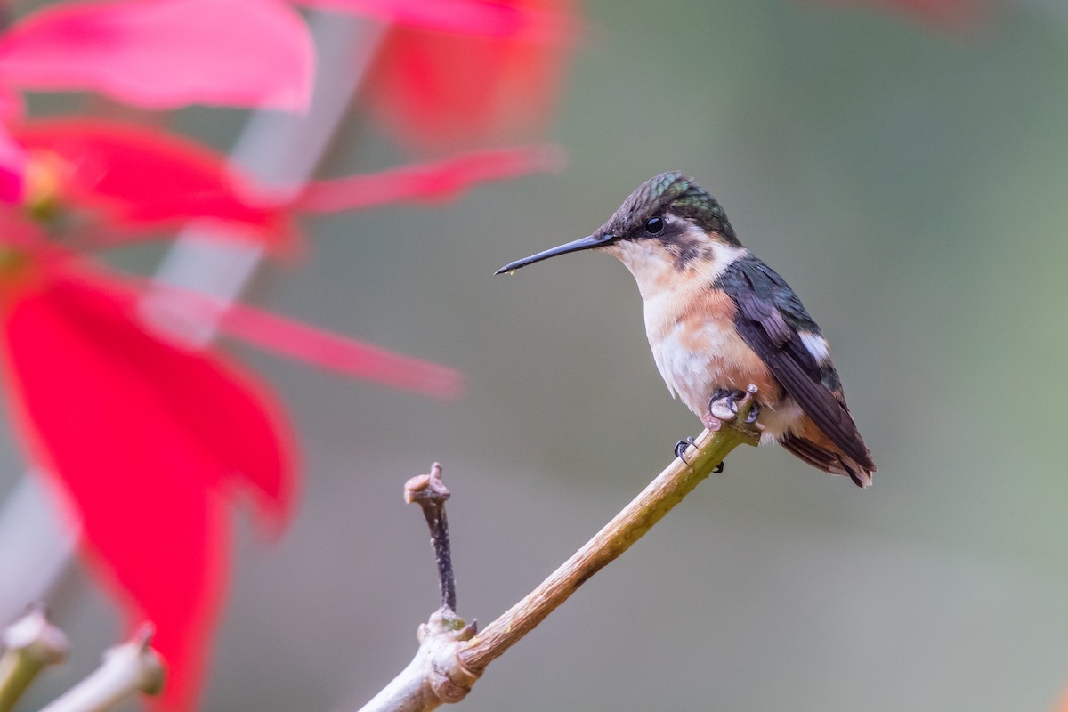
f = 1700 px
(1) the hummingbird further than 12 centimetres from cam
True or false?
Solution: True.
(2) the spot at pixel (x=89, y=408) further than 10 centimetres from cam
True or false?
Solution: True.
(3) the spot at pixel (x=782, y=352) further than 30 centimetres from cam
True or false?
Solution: False.
